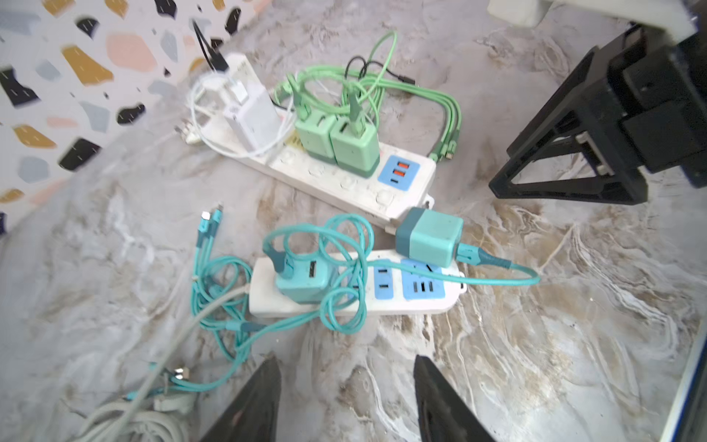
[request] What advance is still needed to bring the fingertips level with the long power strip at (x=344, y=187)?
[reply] 18.3 centimeters
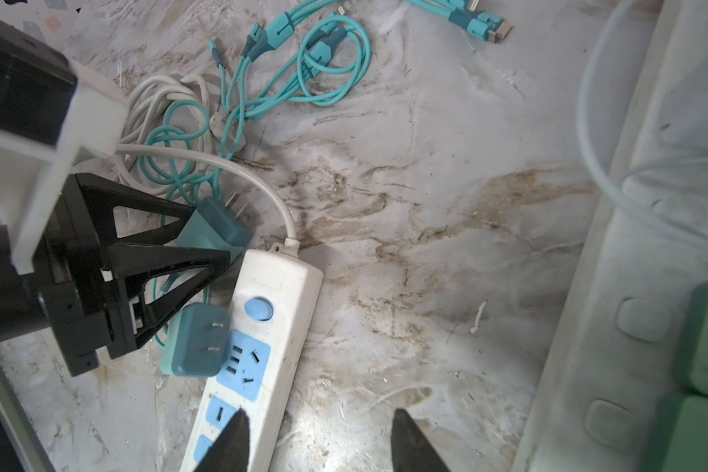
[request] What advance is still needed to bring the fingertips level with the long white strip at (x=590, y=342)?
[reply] 3.6 centimeters
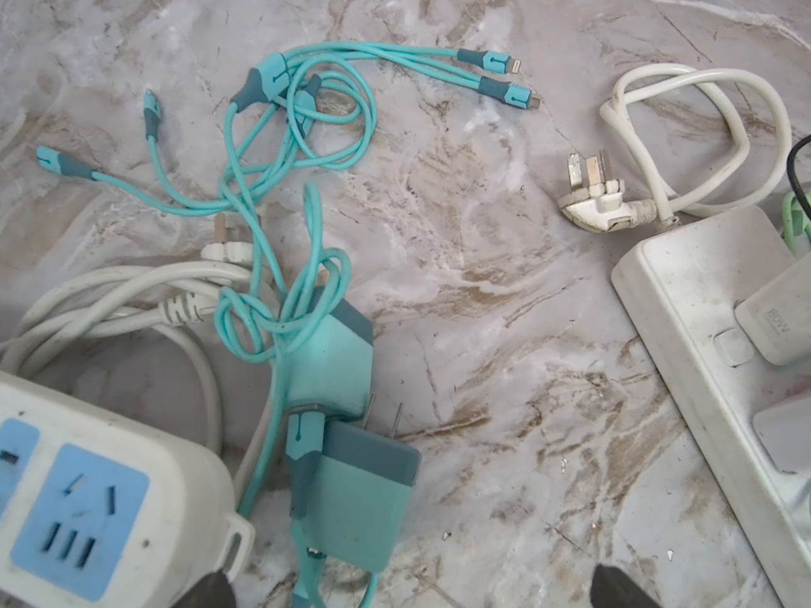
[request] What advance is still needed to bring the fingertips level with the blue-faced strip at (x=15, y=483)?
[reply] 3.5 centimeters
